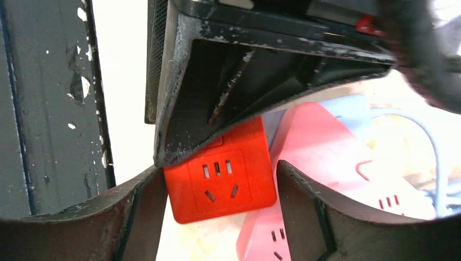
To push the red cube socket at (219, 184) away from the pink power strip at (316, 143), which side of the red cube socket at (219, 184) does my hand go on, left or right, from the camera's view? Answer in JSON.
Answer:
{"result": "right"}
Suppose I mirror this picture across its vertical axis. Would the pink power strip at (316, 143) then appear on the right or left? Answer in JSON.
Answer:
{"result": "left"}
